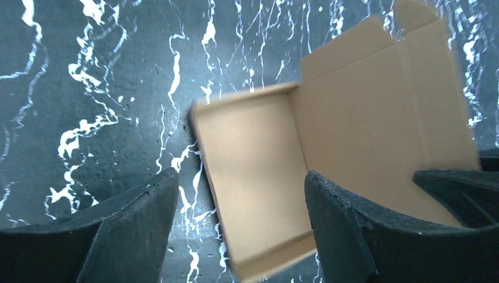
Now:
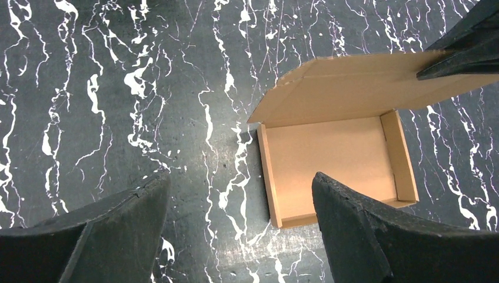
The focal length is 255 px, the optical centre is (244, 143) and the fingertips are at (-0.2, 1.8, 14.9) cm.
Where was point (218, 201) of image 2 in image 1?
[168, 166]
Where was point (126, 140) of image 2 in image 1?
[66, 70]
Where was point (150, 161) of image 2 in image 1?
[94, 103]
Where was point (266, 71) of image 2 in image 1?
[254, 32]
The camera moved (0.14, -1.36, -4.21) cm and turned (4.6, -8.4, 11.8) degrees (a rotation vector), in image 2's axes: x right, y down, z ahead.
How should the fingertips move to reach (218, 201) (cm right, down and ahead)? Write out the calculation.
Same point in image 1: (168, 166)
Lens distortion: small
Without the rotation = (168, 166) rotated by (-4.6, 8.4, -11.8) degrees = (215, 197)
Shift in y = 197 - 201 = -4 px, too small to triangulate
Depth by eye ≈ 32.9 cm
Right of the camera ≈ -3.5 cm
Down from the camera ≈ 7.4 cm
Offset = (right, down, depth) - fingertips = (-3.5, 7.4, 32.9) - (-0.2, 1.8, 14.9) = (-3.3, 5.6, 18.0) cm
If I closed now, would that point be between the fingertips? no
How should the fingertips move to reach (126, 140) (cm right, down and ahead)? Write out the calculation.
Same point in image 1: (66, 70)
Lens distortion: small, but the parallax is too slight for a reliable depth
Depth by eye ≈ 32.3 cm
Right of the camera ≈ -15.1 cm
Down from the camera ≈ -0.4 cm
Offset = (right, down, depth) - fingertips = (-15.1, -0.4, 32.3) - (-0.2, 1.8, 14.9) = (-14.9, -2.2, 17.4) cm
If I closed now, would that point be between the fingertips? no
